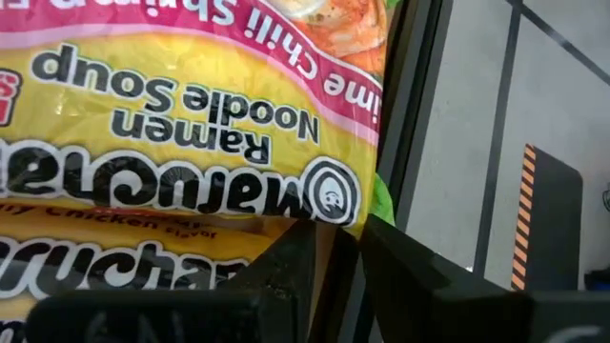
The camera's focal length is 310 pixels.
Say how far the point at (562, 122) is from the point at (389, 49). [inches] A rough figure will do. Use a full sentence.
The distance from the point at (562, 122) to the point at (389, 49) is 83 inches.

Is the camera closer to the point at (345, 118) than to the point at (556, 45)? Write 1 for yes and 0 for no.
1

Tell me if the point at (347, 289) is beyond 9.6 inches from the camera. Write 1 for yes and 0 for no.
0

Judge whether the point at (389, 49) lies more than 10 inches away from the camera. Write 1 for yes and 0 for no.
0

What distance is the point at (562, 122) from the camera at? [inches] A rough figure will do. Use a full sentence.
Relative to the camera, the point at (562, 122) sits at a depth of 67 inches.

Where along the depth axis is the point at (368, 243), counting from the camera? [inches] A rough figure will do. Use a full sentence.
By my estimate, the point at (368, 243) is 4 inches from the camera.

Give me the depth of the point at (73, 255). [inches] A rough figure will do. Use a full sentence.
From the viewpoint of this photo, the point at (73, 255) is 3 inches away.

